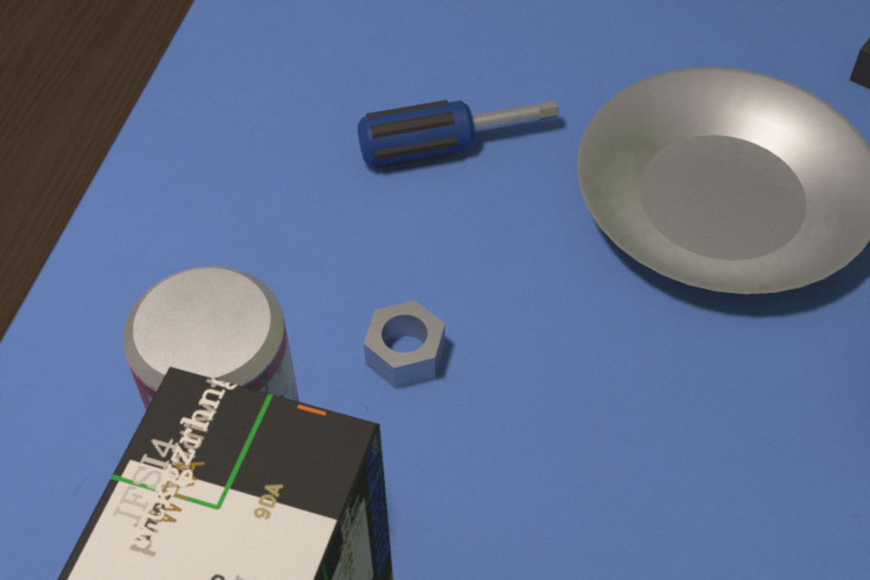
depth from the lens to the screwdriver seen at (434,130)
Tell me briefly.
It's about 616 mm away.

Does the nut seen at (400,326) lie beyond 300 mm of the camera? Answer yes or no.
yes

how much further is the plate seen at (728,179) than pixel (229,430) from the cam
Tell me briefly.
Looks like 271 mm.

